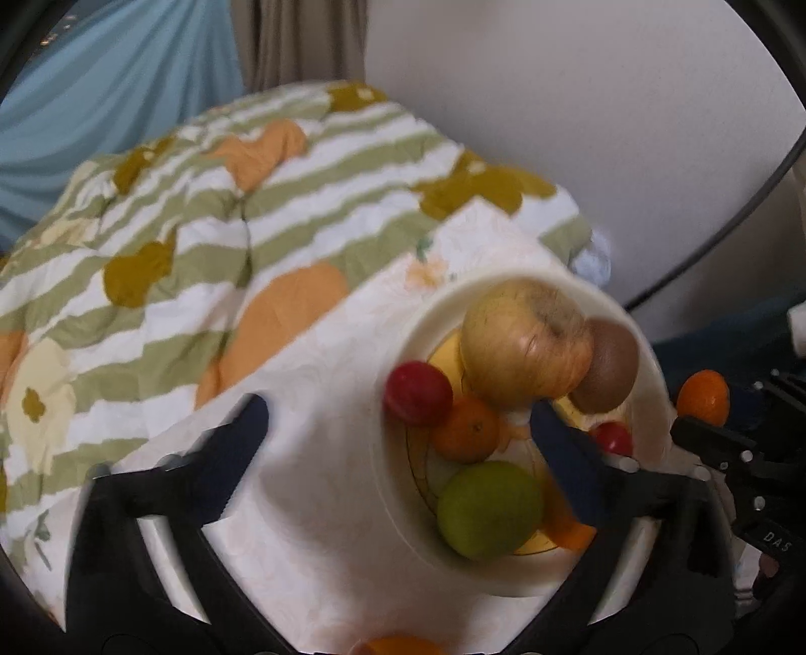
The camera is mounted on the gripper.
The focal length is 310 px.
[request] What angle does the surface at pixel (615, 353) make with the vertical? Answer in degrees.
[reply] 74
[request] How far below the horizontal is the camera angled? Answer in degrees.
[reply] 62
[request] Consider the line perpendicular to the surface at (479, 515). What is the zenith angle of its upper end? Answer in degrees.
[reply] 24
